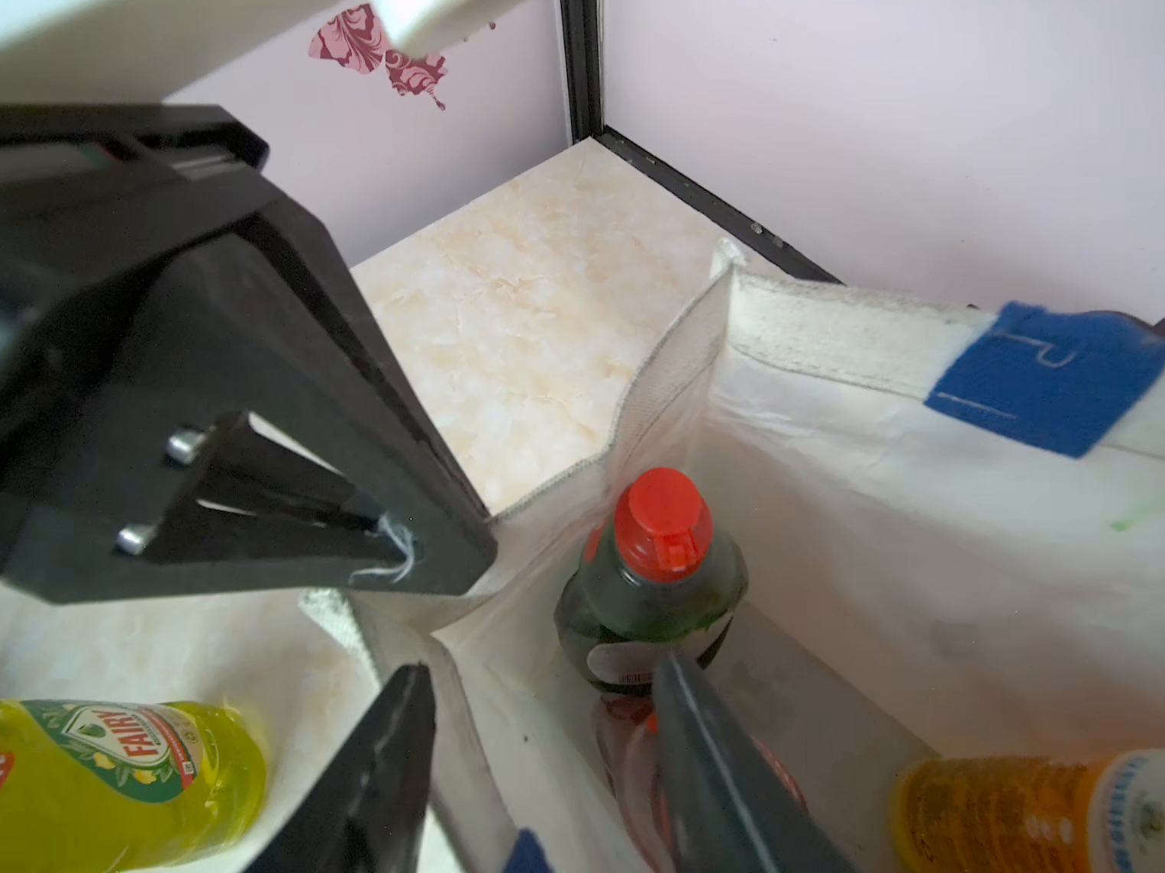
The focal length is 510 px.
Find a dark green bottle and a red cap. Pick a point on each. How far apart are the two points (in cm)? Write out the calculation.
Dark green bottle: at (656, 584), depth ≈ 16.1 cm
Red cap: at (662, 515), depth ≈ 15.4 cm
Difference across the image ≈ 2.2 cm
Depth difference = 16.1 − 15.4 = 0.7 cm
Distance = √(difference across the image² + depth difference²) = √(2.2² + 0.7²) = 2.3 cm
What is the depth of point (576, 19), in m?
0.560
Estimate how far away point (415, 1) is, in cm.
6.3
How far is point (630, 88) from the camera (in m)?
0.589
